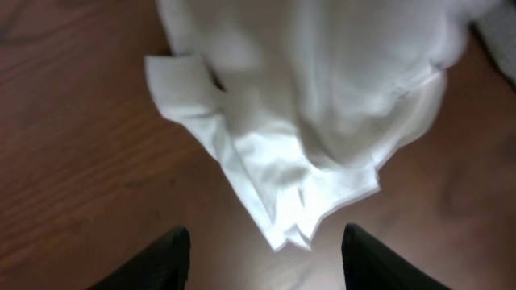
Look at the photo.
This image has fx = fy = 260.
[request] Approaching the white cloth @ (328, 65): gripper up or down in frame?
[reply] Up.
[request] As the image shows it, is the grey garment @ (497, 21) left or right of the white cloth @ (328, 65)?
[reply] Right.
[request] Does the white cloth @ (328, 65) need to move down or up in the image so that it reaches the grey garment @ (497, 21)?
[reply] Up.
